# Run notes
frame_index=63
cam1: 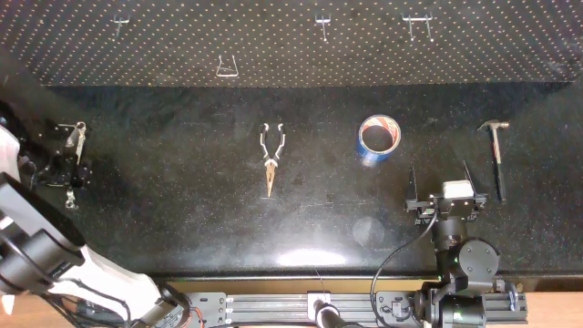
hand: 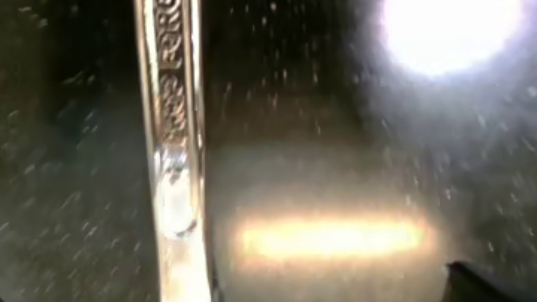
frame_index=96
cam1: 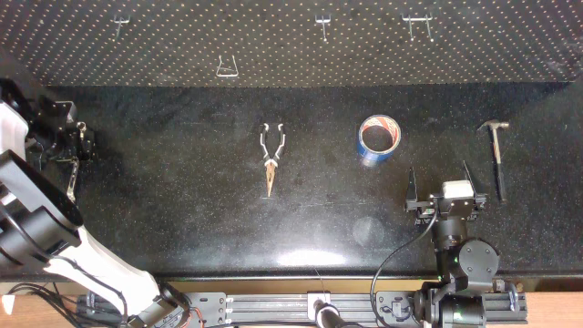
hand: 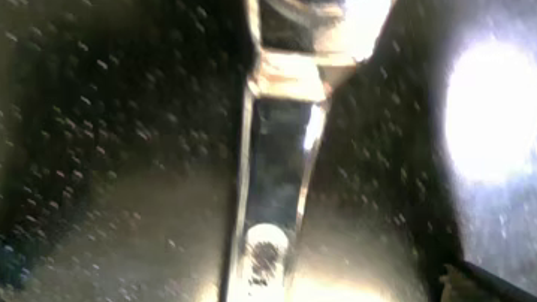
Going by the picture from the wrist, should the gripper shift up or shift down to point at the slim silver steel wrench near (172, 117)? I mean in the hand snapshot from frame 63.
up
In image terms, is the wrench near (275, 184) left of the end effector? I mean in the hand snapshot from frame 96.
No.
